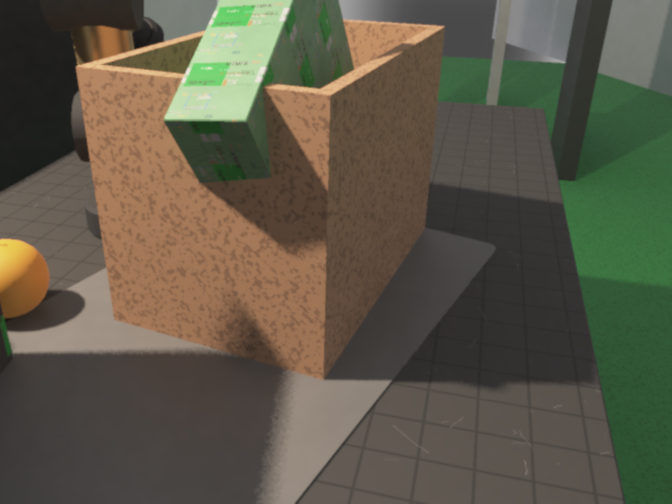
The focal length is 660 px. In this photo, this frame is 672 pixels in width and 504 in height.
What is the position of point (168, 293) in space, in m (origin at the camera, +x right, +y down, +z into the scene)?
(-0.137, 0.034, 0.529)

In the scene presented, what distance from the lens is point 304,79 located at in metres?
0.49

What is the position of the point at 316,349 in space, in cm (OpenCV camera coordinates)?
(-1.5, 7.4, 49.5)

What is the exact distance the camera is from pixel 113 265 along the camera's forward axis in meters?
0.54

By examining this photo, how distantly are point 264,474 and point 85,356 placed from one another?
196 mm

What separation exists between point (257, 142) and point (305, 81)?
99 millimetres

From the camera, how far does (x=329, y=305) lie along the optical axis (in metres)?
0.48

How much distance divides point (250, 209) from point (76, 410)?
192mm

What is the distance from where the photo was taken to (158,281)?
1.732ft

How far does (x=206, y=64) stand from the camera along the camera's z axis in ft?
1.44

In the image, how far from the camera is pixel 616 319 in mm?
1729

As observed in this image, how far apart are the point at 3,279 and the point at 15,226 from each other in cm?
23.1

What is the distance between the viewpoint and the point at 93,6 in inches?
22.51

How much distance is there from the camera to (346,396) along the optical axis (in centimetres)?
48.9

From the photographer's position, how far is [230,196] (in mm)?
465

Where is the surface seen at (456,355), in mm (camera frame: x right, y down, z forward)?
(98, 85, 543)

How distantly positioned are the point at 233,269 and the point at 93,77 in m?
0.17
